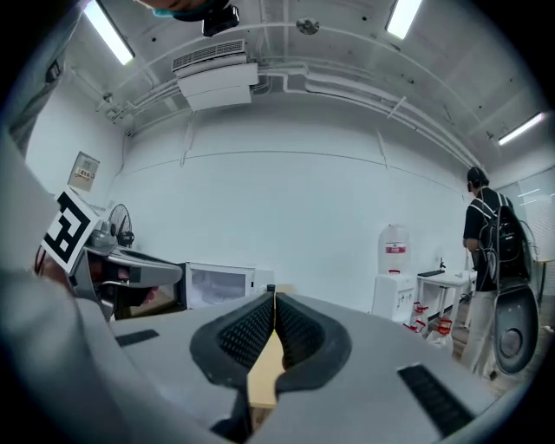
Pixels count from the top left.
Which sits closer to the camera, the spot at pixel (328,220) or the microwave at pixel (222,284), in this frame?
microwave at pixel (222,284)
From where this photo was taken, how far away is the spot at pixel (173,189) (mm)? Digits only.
1298
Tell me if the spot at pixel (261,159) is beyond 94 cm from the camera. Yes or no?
yes
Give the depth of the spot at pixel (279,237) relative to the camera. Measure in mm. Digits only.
1211
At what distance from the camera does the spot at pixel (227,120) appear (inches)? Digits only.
57.8
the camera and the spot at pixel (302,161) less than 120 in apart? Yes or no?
yes
